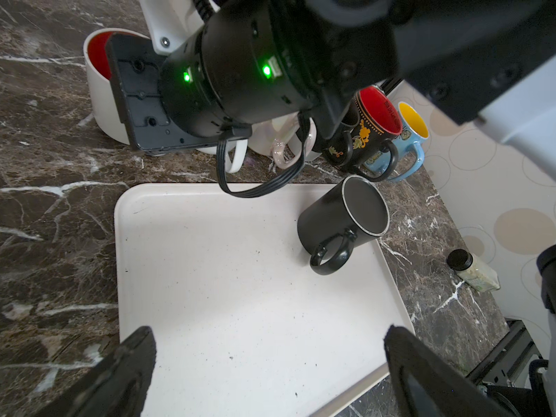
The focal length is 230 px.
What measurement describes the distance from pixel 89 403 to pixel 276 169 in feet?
1.130

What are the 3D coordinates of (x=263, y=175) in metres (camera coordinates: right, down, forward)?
(-0.023, -0.048, 0.363)

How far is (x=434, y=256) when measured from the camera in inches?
20.05

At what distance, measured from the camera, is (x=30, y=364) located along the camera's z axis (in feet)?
0.553

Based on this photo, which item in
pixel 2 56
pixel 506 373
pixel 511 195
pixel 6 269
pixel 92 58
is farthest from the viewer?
pixel 511 195

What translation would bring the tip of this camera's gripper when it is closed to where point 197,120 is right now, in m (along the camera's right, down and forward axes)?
(-0.048, -0.104, 0.054)

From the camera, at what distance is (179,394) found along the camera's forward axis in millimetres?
203

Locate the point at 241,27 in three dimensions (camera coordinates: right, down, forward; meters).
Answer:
(-0.016, -0.072, 0.098)

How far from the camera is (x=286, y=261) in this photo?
0.315 metres

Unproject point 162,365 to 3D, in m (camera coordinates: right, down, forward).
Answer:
(-0.104, 0.131, 0.205)

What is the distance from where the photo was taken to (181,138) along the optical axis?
0.167m

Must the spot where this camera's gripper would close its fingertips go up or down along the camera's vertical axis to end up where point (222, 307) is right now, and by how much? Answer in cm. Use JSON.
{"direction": "down", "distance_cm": 4.9}

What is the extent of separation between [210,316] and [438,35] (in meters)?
0.258

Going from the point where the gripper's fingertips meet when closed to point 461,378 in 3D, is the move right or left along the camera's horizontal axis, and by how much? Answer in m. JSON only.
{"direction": "right", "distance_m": 0.055}

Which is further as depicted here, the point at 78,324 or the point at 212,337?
the point at 212,337

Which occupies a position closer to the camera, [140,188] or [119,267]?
[119,267]

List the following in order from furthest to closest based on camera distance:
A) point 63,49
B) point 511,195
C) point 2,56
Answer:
point 511,195
point 63,49
point 2,56

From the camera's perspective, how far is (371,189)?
0.314 metres

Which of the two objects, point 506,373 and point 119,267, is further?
point 506,373

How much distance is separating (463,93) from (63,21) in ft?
1.495

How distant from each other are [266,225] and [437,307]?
0.367m

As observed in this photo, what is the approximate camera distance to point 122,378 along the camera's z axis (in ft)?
0.236

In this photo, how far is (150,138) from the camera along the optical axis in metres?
0.151

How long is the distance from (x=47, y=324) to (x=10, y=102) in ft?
0.709

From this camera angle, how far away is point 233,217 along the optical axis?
0.303m

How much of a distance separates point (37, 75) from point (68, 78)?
27 mm

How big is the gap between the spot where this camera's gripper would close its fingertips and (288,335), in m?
0.203
